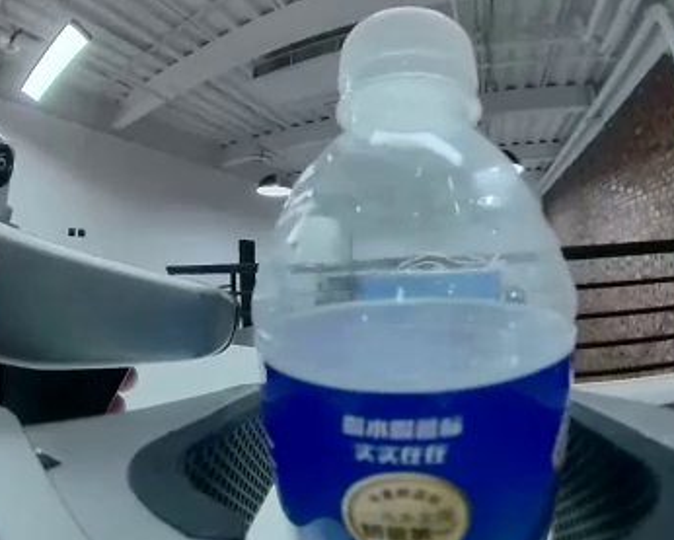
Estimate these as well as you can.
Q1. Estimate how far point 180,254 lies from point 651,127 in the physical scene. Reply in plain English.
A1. Point 651,127 and point 180,254 are 5.28 metres apart.

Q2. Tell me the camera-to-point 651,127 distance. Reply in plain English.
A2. Point 651,127 appears at a camera distance of 1.24 metres.

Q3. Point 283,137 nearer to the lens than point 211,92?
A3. No

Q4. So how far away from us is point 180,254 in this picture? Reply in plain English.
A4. In this image, the depth of point 180,254 is roughly 3.98 metres.

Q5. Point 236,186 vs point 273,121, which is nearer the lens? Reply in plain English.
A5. Weighing point 236,186 against point 273,121 for camera distance, the nearer is point 273,121.

